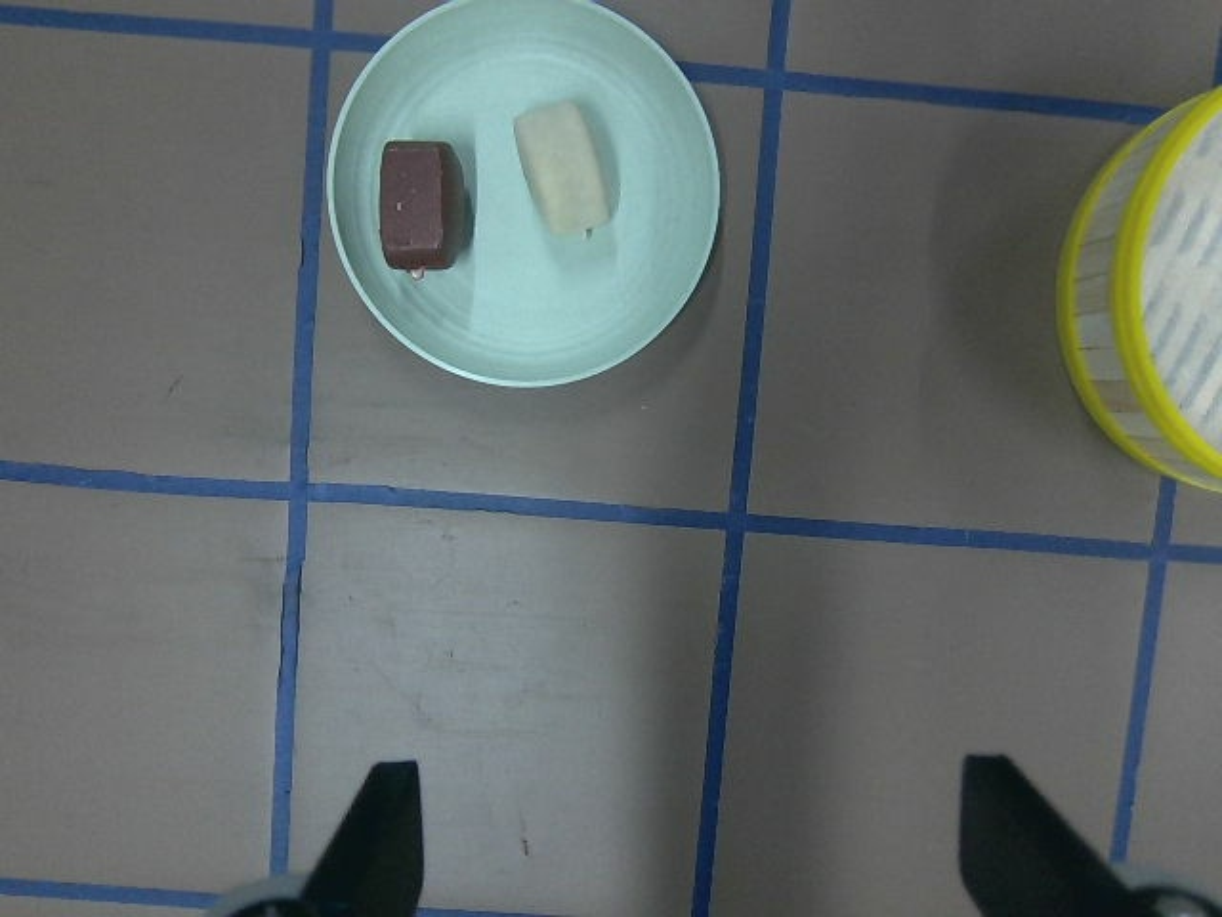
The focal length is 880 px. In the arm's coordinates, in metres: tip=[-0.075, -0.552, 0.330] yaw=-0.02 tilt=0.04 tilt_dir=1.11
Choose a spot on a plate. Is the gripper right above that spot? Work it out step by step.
Plate: at (516, 323)
Going straight down, the gripper lands at: (628, 525)
Gap right in the image ≈ -0.060 m
Gap up in the image ≈ 0.111 m
Image right, in the arm's axes = (cos(yaw), sin(yaw)) = (cos(-0.02), sin(-0.02)) = (1.000, -0.020)
Image up, in the arm's axes = (-sin(yaw), cos(yaw)) = (0.020, 1.000)
Move = gap right · image right + gap up · image up = -0.060 · (1.000, -0.020) + 0.111 · (0.020, 1.000) = (-0.058, 0.112) m
Goal = tip + move = (-0.075, -0.552) + (-0.058, 0.112) = (-0.133, -0.440) m
Distance to move = √((-0.058)² + 0.112²) = 0.126 m
Lined up (within 0.02 m)? 0.126 ≥ 0.02, so no
